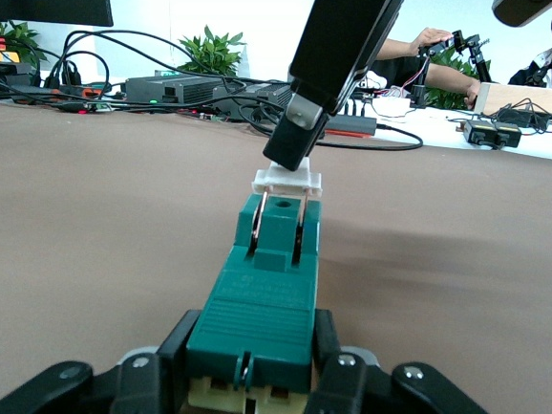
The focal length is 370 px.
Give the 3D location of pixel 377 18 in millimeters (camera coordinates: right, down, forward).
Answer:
(45, -84, 162)

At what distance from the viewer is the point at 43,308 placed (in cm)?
18.6

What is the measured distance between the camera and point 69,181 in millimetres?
345

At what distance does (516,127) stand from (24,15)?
103.5 centimetres

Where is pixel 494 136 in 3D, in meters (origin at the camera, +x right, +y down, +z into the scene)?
(0.408, -0.132, 0.673)

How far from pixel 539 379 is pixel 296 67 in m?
0.181

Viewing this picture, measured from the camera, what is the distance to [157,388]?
9.9cm

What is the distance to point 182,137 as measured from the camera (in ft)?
1.743

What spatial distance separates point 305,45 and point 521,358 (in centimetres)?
18.1

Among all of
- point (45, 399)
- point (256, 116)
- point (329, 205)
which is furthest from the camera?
point (256, 116)

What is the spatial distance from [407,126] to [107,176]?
25.71 inches

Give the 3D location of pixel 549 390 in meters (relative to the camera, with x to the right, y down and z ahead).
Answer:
(0.118, 0.079, 0.155)

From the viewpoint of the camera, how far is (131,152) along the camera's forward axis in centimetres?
44.3

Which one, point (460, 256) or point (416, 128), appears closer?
point (460, 256)

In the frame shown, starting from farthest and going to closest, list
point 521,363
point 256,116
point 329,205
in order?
point 256,116 > point 329,205 > point 521,363

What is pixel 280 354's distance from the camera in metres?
0.126

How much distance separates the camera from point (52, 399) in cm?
9.9

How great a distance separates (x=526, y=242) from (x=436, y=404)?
25.2 cm

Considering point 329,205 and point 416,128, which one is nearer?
point 329,205

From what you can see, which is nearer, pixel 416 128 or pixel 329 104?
pixel 329 104

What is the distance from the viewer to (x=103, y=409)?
0.346 feet

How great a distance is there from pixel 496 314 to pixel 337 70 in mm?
158

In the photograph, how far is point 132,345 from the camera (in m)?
0.166
